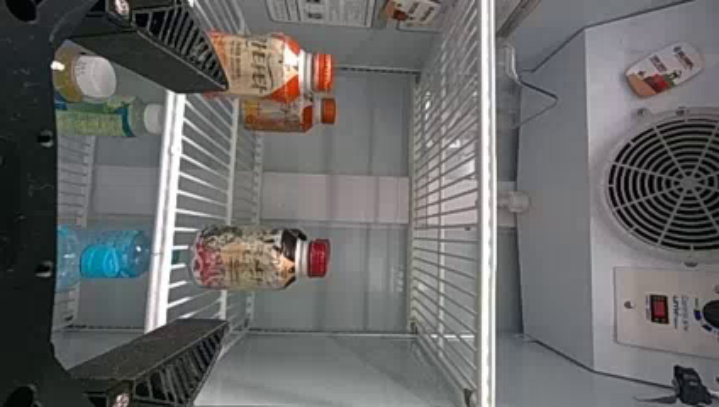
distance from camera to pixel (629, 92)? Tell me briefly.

Its depth is about 47.4 centimeters.

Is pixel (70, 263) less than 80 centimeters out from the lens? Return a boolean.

True

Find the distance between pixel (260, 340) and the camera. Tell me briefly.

I'd say 57.1 centimeters.

